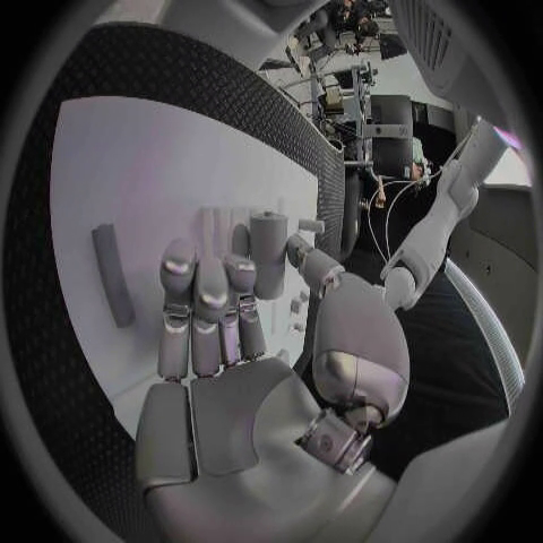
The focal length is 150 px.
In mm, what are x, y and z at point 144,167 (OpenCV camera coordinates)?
(-86, -56, 74)

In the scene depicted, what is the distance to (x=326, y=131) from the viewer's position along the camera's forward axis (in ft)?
3.355

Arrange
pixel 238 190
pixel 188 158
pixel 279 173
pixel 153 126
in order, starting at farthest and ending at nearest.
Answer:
pixel 279 173
pixel 238 190
pixel 188 158
pixel 153 126

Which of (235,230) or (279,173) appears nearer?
(235,230)

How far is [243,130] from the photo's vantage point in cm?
13.7

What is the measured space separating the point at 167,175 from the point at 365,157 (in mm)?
1252

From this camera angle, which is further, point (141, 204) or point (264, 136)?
point (264, 136)

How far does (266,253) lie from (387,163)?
1.190 m

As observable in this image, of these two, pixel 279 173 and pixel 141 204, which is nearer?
pixel 141 204

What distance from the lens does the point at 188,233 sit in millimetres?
111

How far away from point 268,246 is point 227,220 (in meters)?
0.045

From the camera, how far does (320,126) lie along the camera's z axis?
0.928 meters

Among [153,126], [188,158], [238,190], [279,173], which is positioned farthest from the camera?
[279,173]

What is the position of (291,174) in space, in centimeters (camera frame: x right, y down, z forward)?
(3.4, -11.9, 21.9)

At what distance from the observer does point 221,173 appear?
12.6 cm

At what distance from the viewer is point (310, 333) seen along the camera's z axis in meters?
0.457

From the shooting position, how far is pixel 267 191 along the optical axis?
0.181 m

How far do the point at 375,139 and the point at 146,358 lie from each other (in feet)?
4.394

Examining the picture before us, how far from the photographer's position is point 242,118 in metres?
0.132

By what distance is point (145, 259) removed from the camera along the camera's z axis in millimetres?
87

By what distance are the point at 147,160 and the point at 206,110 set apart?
6.5 cm

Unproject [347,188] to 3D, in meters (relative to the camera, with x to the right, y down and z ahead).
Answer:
(0.631, -0.524, 1.064)

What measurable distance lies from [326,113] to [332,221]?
1006 millimetres
